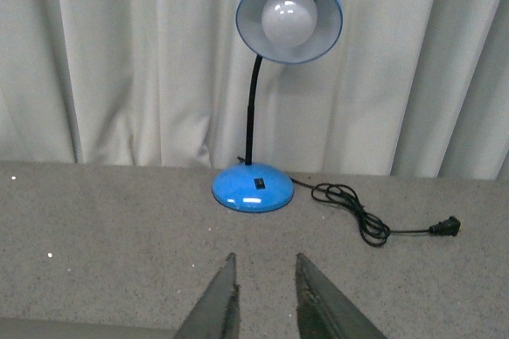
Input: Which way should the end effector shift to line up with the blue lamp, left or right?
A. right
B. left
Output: A. right
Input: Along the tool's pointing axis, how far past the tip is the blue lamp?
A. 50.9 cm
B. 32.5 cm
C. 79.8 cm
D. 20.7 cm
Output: B. 32.5 cm
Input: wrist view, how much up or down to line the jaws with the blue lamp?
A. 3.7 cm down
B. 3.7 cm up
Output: B. 3.7 cm up
